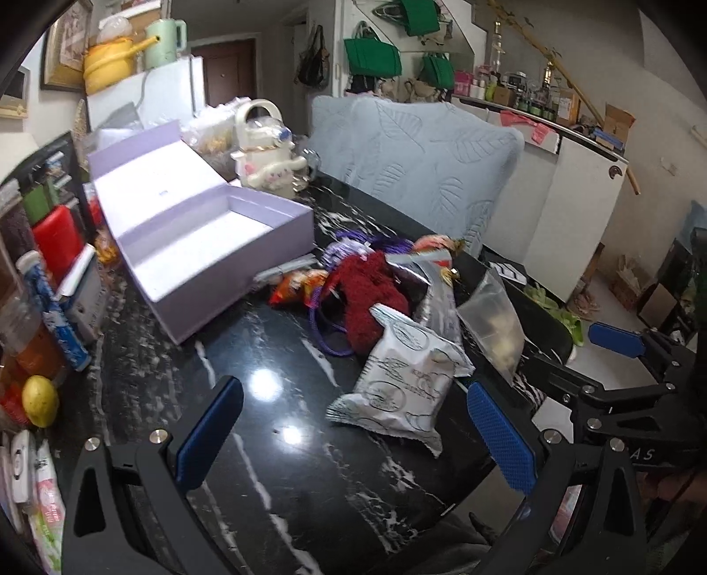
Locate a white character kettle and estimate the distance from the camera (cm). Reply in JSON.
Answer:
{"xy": [265, 155], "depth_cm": 36.4}

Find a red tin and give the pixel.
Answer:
(58, 239)

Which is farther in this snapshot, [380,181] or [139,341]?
[380,181]

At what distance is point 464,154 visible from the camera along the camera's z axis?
0.46 m

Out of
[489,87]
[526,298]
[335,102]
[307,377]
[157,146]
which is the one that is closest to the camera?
[307,377]

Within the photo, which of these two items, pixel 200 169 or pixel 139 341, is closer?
pixel 139 341

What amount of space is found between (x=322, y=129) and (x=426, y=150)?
2.017ft

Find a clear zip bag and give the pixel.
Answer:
(491, 323)

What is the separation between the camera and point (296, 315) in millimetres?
273

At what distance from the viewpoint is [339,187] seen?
54.0cm

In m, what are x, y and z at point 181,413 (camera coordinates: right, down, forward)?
(-0.147, 0.098, 0.184)

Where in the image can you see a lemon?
(40, 400)

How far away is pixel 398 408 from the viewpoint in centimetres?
16.6

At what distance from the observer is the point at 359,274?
9.22 inches

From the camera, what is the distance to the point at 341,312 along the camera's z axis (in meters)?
0.28

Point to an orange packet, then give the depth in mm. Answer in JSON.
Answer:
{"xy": [294, 288], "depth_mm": 259}

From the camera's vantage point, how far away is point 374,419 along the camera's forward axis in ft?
0.56

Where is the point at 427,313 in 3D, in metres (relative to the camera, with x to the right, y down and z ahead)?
(0.062, 0.012, 0.217)

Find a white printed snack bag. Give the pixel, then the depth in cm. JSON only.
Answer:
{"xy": [402, 381], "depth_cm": 16.6}

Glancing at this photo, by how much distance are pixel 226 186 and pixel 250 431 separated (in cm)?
40.9

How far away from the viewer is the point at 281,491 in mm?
150

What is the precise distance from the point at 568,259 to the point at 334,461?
164.4 cm

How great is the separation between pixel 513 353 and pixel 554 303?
154.4cm
